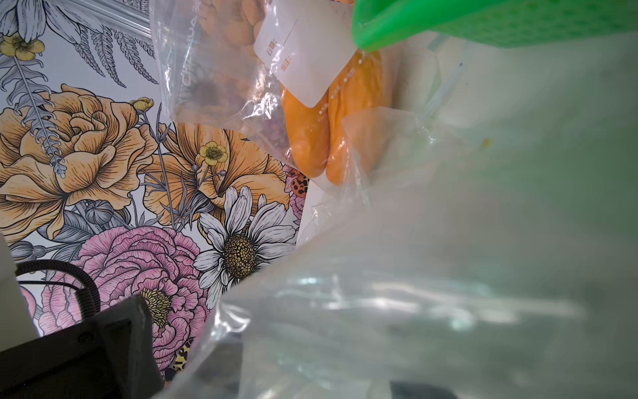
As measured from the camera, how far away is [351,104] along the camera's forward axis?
23.2 cm

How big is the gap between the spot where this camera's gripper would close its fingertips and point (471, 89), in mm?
187

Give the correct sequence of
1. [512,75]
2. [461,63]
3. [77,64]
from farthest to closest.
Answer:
[77,64], [461,63], [512,75]

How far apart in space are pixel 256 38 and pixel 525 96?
20.3 centimetres

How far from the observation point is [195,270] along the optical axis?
21.32 inches

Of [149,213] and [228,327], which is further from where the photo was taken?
[149,213]

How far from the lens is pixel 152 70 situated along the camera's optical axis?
0.54m

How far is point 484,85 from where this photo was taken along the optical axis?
153 mm

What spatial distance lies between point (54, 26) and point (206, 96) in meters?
0.61

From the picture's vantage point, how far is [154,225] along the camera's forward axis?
1.713 feet

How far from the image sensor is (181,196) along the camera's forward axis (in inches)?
21.41

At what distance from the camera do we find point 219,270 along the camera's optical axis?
557 mm

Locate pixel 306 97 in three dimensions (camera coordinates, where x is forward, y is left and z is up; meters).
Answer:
(0.221, 0.006, 0.102)

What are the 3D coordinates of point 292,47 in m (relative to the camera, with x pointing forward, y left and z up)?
(0.192, 0.018, 0.130)

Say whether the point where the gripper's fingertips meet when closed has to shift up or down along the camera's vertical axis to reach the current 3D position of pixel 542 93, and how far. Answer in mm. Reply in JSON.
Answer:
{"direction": "up", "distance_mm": 108}

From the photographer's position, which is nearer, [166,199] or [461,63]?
[461,63]

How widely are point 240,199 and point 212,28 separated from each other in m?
0.43

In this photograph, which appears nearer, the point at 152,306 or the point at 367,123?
the point at 367,123

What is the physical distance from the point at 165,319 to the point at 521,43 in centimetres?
68.3

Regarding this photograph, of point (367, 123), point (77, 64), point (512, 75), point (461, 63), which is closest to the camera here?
point (512, 75)

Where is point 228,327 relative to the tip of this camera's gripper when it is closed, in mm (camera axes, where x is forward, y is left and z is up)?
(68, 63, -30)

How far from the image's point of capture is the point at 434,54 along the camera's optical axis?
0.21 m

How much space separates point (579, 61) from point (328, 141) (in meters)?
0.20

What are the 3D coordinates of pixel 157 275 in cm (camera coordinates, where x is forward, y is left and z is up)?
(51.7, 36.1, -14.4)

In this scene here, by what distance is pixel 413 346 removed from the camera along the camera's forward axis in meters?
0.13

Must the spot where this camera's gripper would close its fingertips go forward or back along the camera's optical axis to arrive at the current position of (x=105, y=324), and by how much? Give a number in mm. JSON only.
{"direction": "forward", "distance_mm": 48}

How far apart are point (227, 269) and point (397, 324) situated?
0.51 meters
